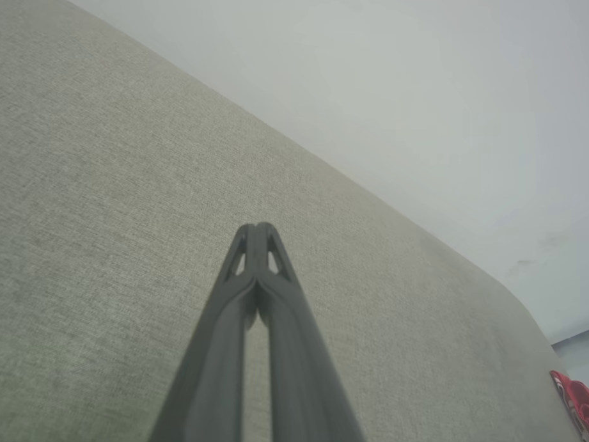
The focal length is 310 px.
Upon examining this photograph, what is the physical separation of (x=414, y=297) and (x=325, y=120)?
389 mm

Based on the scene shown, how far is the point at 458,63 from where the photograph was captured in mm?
546

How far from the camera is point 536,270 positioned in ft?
2.894

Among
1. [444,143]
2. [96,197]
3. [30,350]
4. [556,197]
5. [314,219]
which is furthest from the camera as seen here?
[556,197]

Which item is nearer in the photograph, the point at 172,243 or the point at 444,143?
the point at 172,243

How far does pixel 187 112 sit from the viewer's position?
31.8 cm

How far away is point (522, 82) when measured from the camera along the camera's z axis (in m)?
0.567

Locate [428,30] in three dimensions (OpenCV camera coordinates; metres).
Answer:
(0.222, -0.315, 0.514)

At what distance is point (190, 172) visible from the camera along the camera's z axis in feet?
0.838

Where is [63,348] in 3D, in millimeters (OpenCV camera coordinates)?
(-106, 59, 136)

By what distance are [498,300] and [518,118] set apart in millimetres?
347

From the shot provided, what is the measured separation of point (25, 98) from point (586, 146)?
0.902 metres

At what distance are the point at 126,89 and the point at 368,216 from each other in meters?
0.314

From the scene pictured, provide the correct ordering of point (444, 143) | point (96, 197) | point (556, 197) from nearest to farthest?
1. point (96, 197)
2. point (444, 143)
3. point (556, 197)

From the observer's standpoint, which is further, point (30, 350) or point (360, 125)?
point (360, 125)

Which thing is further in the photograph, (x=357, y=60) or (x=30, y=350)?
(x=357, y=60)

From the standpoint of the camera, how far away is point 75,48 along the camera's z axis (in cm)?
27.4

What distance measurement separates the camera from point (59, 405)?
12.5 centimetres

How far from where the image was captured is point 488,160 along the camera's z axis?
2.194ft

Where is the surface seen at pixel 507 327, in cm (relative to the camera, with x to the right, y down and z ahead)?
(31.5, 15.8, 48.4)

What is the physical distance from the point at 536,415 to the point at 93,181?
0.513 m

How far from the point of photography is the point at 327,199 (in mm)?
377

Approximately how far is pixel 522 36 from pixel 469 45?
0.086m
